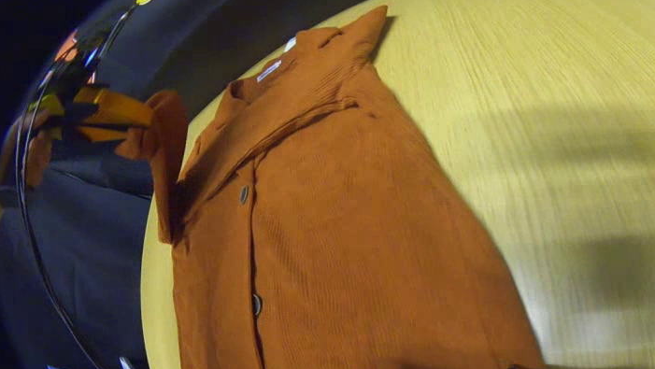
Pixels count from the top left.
Is the spot at pixel (327, 89) farther from the camera than the spot at pixel (483, 154), or is it the other way around? Tell me briefly.

I'd go with the spot at pixel (327, 89).

Is the spot at pixel (563, 49) less than 10 cm away from where the picture was taken?

No

Report the depth value at the spot at pixel (426, 30). Tell me briefly.

Around 28.7 cm.

